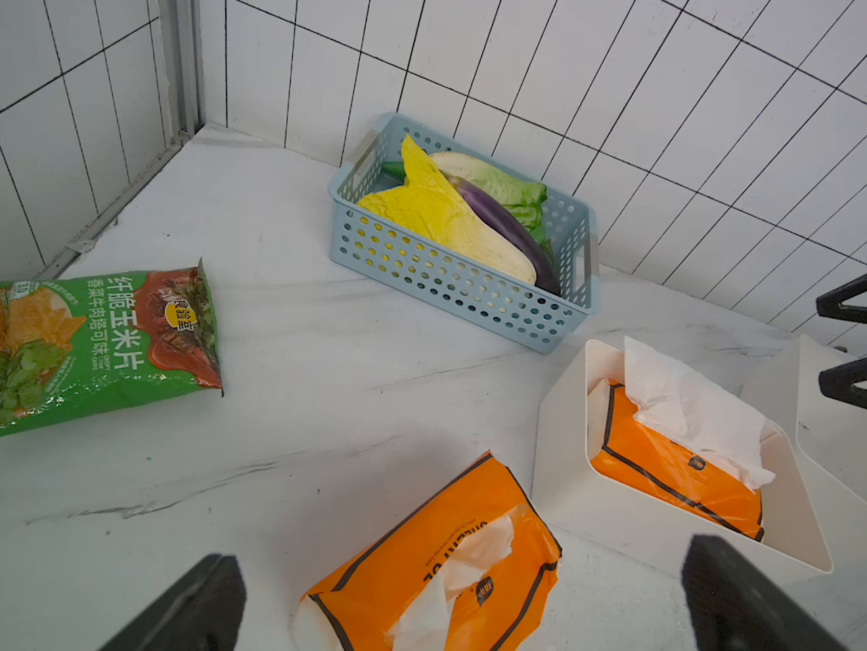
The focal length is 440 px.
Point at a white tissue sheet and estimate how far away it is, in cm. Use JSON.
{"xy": [689, 409], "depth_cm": 36.3}
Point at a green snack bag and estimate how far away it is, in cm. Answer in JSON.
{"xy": [89, 344], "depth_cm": 30.1}
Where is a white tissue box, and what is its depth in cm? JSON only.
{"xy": [851, 442], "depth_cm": 52.9}
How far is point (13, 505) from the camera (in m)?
0.265
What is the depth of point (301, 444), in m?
0.345
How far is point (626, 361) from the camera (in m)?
0.362
